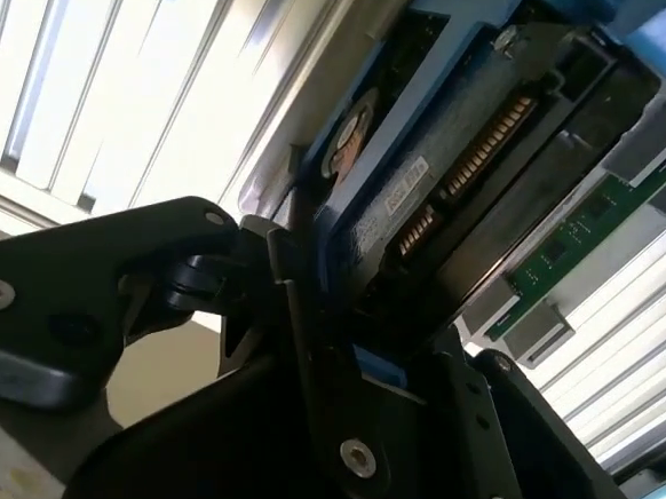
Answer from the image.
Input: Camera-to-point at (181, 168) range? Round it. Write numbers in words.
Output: Nine inches
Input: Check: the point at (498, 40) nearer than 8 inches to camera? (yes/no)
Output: Yes
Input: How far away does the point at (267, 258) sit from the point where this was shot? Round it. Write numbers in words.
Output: Four inches
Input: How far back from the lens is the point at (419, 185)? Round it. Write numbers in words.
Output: Four inches
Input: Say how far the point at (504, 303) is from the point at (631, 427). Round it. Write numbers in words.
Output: Eight inches
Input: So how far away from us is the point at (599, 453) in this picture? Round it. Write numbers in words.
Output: Fourteen inches
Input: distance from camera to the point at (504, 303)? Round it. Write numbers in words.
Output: Ten inches
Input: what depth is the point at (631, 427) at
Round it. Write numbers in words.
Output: Fourteen inches
